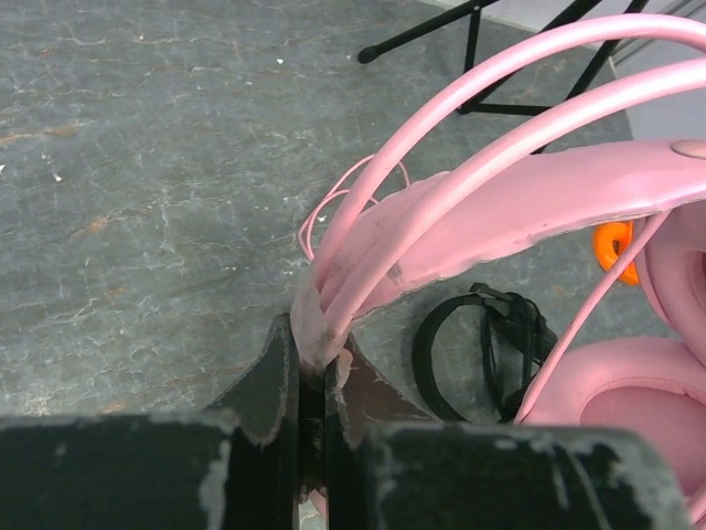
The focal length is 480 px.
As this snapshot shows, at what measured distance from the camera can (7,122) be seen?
41.9cm

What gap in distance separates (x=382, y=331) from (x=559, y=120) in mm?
459

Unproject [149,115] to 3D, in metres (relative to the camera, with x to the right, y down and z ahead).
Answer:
(-0.212, -0.156, 0.481)

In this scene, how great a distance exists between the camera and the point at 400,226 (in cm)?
9.5

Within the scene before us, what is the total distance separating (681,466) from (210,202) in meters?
0.429

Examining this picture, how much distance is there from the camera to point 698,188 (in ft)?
0.329

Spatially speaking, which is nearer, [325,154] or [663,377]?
[663,377]

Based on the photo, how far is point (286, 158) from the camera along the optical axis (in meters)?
0.539

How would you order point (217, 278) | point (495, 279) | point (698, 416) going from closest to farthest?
point (698, 416)
point (217, 278)
point (495, 279)

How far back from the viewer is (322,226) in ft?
1.760

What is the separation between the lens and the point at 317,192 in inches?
21.45

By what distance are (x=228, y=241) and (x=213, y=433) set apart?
467 millimetres

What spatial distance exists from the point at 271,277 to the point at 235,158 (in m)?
0.137

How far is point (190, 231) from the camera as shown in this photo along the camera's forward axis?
0.469 metres

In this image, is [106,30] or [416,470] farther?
[106,30]

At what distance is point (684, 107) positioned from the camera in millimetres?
813

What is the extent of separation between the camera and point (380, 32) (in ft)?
2.146

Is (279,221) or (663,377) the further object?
(279,221)

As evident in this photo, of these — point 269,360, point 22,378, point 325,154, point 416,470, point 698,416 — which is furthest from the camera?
point 325,154

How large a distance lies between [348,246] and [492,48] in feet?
2.481

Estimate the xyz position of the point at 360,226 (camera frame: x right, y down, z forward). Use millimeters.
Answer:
(1, -9, 109)

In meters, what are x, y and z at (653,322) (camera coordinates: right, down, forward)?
(0.450, 0.087, 0.742)

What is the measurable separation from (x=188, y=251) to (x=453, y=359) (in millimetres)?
325
